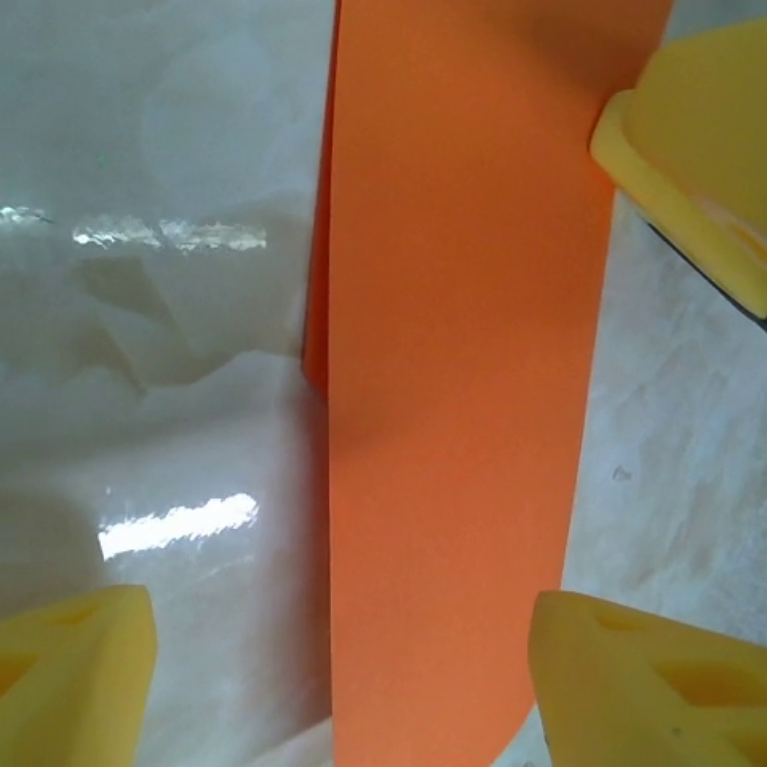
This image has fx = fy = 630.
The planar move that aligns the end effector with the orange sheet at x=470, y=200 is 2.6 centimetres right and 5.0 centimetres up.
Ignoring sideways offset, the orange sheet at x=470, y=200 is ahead of the fingertips along the gripper's axis by 6.3 centimetres.
